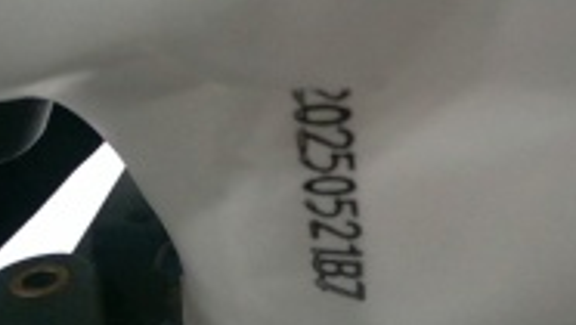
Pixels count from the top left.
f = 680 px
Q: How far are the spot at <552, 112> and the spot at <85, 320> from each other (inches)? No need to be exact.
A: Around 2 in, point to point.
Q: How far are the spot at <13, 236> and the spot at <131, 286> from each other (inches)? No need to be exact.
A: Around 18 in, point to point.
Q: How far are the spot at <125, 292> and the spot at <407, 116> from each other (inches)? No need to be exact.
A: Around 2 in, point to point.
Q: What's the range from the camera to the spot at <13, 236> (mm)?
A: It's 492 mm away.
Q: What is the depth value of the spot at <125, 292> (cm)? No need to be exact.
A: The depth is 8 cm.
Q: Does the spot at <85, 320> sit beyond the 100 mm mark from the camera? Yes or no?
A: No.
